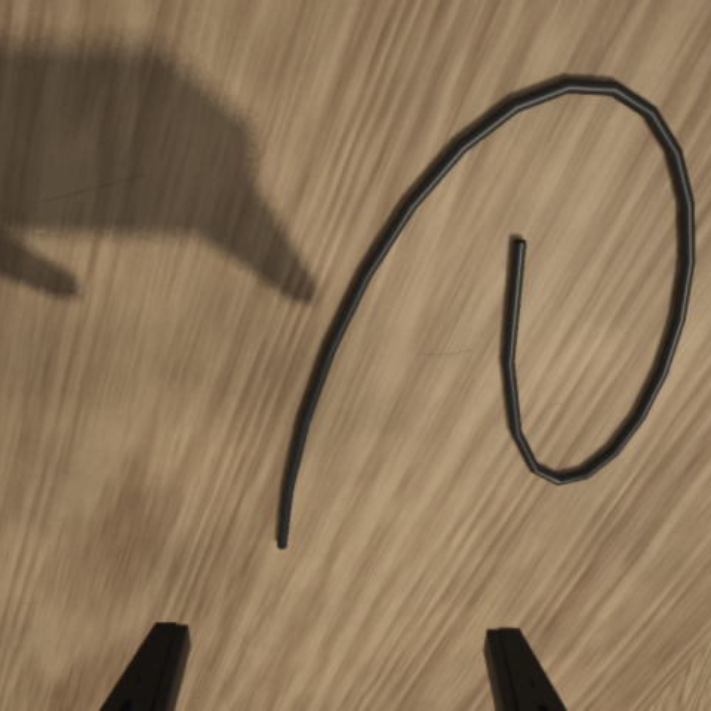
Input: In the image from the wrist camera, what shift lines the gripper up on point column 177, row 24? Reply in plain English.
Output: Lining the jaws up with point column 177, row 24 requires a translation of 4.1 cm to the left and 10.9 cm up.
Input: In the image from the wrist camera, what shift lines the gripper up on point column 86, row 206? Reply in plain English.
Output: Lining the jaws up with point column 86, row 206 requires a translation of 7.2 cm to the left and 6.2 cm up.
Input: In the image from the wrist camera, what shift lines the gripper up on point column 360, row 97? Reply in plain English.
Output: Lining the jaws up with point column 360, row 97 requires a translation of 0.5 cm to the right and 9.2 cm up.
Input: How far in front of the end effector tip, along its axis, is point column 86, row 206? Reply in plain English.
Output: To be level with point column 86, row 206, the gripper must still advance 9.5 cm.
